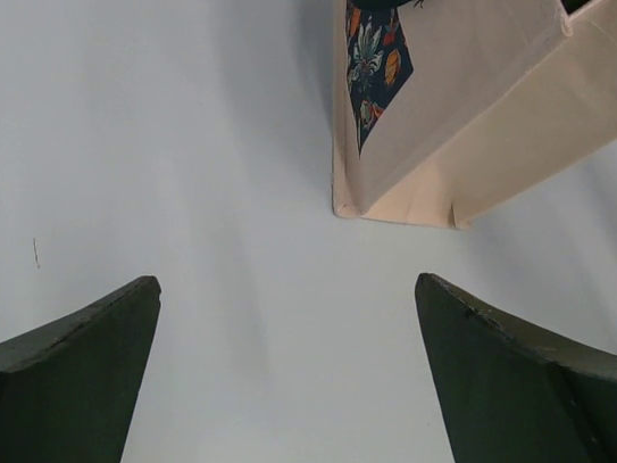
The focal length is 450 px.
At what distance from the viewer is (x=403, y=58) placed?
1.061 feet

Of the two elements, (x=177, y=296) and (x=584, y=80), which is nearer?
(x=584, y=80)

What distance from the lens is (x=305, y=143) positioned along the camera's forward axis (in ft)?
1.467

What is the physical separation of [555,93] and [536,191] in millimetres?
237

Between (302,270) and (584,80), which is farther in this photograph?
(302,270)

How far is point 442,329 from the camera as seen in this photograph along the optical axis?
125 mm

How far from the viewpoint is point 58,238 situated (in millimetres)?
353

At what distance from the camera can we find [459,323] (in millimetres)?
112

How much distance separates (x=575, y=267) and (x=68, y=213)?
0.511 meters

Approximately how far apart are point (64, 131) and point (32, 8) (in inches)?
5.41

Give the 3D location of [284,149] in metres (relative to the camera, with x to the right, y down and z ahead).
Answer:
(-0.024, -0.081, 0.438)

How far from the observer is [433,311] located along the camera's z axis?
133 millimetres

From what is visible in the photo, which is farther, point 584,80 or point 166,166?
point 166,166

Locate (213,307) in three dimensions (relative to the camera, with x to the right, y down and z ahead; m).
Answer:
(-0.081, 0.064, 0.371)

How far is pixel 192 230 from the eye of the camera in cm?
38.7

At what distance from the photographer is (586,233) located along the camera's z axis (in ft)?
1.679

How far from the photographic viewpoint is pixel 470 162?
1.296 ft

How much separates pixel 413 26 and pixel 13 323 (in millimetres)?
364

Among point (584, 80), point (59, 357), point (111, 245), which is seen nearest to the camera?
point (59, 357)

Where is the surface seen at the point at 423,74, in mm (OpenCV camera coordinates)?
(78, -107, 305)

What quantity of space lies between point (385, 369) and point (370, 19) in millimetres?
304

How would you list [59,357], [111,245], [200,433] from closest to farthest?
1. [59,357]
2. [200,433]
3. [111,245]

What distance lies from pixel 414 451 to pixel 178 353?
8.48 inches
